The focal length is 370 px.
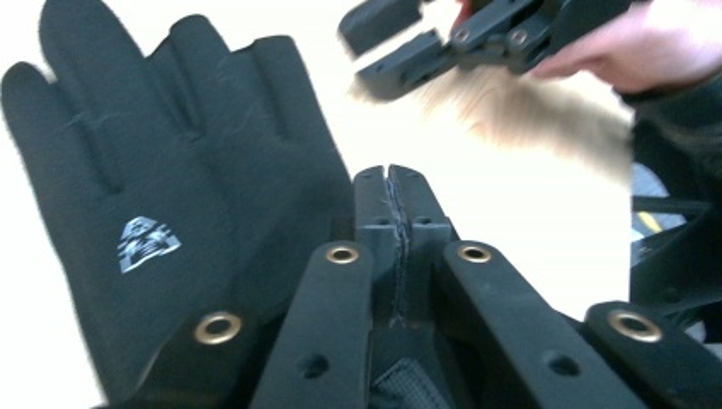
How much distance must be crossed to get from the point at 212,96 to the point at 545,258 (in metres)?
0.19

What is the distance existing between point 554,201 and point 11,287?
0.824ft

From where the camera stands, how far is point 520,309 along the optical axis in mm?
61

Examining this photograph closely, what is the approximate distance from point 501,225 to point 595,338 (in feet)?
0.48

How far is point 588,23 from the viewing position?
143 mm

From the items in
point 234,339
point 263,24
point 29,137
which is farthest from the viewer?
point 263,24

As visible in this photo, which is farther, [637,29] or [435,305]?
[637,29]

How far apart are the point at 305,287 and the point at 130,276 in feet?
0.29

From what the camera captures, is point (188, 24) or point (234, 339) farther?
point (188, 24)

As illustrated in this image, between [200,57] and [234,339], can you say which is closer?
[234,339]

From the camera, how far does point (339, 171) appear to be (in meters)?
0.18

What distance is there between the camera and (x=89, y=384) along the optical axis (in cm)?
11.2

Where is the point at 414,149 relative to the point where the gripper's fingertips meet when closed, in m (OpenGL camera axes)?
(0.019, 0.032, -0.091)

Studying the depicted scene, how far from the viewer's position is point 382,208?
0.09 meters

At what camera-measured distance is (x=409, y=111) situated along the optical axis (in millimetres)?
215

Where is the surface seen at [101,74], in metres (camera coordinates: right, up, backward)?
(-0.114, 0.057, -0.161)

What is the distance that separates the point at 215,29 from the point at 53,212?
11.9 cm

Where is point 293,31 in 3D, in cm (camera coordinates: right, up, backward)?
(-3.9, 10.0, -21.2)

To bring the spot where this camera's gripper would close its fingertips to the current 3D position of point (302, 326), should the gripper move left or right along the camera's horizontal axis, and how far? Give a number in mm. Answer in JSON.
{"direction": "left", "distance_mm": 19}

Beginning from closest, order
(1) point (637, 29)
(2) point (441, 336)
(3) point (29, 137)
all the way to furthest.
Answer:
(2) point (441, 336) → (3) point (29, 137) → (1) point (637, 29)

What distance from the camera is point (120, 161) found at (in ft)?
0.48

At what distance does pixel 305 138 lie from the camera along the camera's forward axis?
0.593ft

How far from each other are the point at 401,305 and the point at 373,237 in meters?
0.02

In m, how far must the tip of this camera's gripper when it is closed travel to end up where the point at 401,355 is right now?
0.07

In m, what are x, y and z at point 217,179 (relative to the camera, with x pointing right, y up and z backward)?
(-0.065, 0.011, -0.165)

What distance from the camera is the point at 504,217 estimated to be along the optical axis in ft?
0.66

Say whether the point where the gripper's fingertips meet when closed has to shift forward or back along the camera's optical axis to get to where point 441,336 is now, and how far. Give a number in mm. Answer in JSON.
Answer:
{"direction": "back", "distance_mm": 31}
